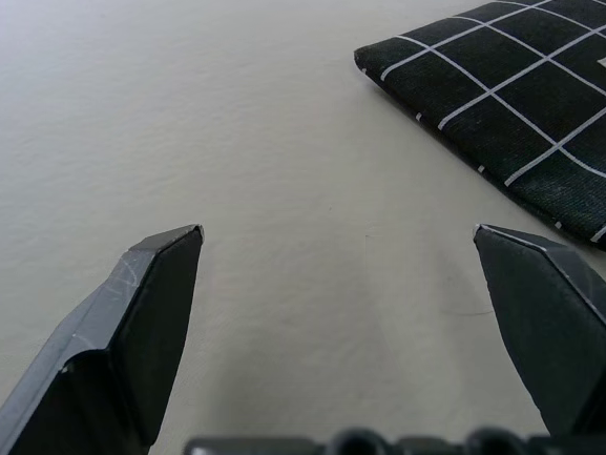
Question: How far is the point at (124, 88) from where the picture was taken?
1: 0.09 m
2: 0.18 m
Answer: 2

Question: Taking the point at (560, 138) as the closer one, how much farther is the point at (191, 61)?
1: 0.05 m
2: 0.02 m
3: 0.01 m
4: 0.03 m
Answer: 4

Question: In three-dimensional space, how far apart are the point at (21, 130) and the point at (124, 88)?
1: 0.07 m
2: 0.16 m
3: 0.04 m
4: 0.10 m
Answer: 3

Question: Depth estimate for the point at (167, 242), please.
1: 0.02 m
2: 0.08 m
3: 0.04 m
Answer: 2

